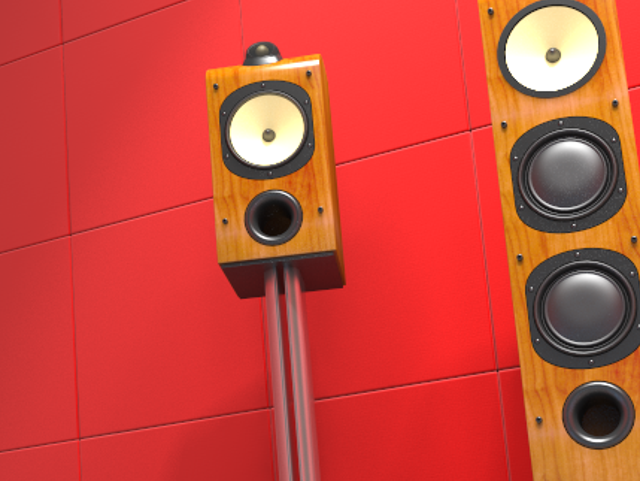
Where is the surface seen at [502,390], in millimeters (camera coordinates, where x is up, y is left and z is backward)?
(-293, -351, -2616)

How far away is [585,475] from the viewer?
6.40 ft

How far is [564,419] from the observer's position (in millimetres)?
1980

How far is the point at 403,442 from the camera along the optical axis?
2.68 m

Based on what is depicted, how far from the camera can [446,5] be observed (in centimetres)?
287

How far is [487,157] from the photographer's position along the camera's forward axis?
2750 mm

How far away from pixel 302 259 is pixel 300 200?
4.0 inches

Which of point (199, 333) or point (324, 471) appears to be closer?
point (324, 471)

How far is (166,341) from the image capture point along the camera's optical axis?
2973 mm

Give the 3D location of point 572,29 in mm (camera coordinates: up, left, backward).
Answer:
(323, -385, -2157)

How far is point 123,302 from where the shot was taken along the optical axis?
10.0 ft

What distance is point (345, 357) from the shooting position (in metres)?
2.77

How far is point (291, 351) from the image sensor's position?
89.0 inches

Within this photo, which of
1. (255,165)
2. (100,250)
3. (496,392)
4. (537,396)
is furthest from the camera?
(100,250)

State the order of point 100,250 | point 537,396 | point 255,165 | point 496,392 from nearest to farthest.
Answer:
point 537,396 → point 255,165 → point 496,392 → point 100,250

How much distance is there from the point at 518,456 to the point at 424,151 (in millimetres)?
663

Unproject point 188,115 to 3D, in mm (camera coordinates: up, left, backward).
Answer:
(288, 305, -3095)

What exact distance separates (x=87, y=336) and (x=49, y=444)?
0.89ft

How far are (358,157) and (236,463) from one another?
70cm

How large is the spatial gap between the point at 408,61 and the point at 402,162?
22 cm

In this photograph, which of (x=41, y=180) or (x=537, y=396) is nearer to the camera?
(x=537, y=396)

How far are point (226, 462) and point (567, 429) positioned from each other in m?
1.05
